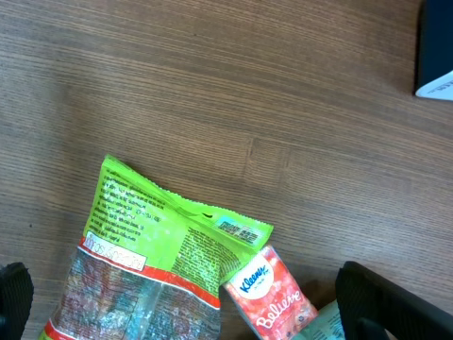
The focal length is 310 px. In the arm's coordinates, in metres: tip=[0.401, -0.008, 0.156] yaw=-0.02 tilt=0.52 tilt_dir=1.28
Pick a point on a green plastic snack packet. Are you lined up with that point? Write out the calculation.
Green plastic snack packet: pixel (167, 245)
Spot straight below the gripper: (157, 224)
Gap right in the image ≈ 0.007 m
Gap up in the image ≈ -0.016 m
Image right, in the arm's axes = (cos(yaw), sin(yaw)) = (cos(-0.02), sin(-0.02)) = (1.000, -0.020)
Image up, in the arm's axes = (-sin(yaw), cos(yaw)) = (0.020, 1.000)
Move = gap right × image right + gap up × image up = 0.007 × (1.000, -0.020) + (-0.016) × (0.020, 1.000) = (0.007, -0.016) m
New position = tip + move = (0.401, -0.008) + (0.007, -0.016) = (0.408, -0.024) m
Distance to move = √(0.007² + (-0.016)²) = 0.017 m
Lined up (within 0.02 m)? 0.017 < 0.02, so yes
